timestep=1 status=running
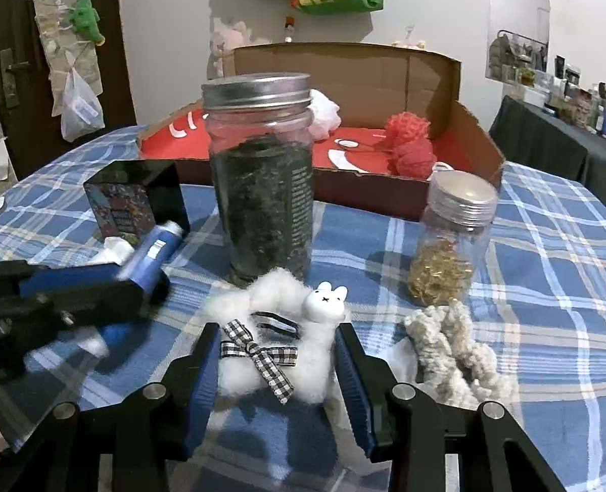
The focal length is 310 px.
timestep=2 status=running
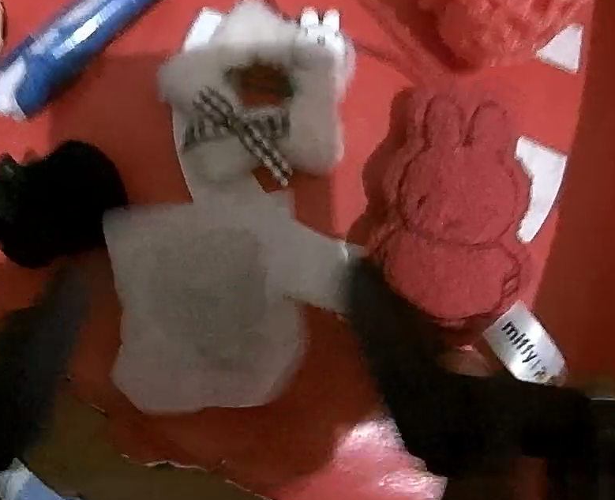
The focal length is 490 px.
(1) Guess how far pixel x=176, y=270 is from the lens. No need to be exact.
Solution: ~5 in.
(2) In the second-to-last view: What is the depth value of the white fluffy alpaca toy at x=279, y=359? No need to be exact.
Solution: ~4 in.
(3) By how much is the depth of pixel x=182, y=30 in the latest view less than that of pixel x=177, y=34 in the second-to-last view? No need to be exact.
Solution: 40 in.
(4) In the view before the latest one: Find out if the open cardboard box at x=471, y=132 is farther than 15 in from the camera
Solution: No.
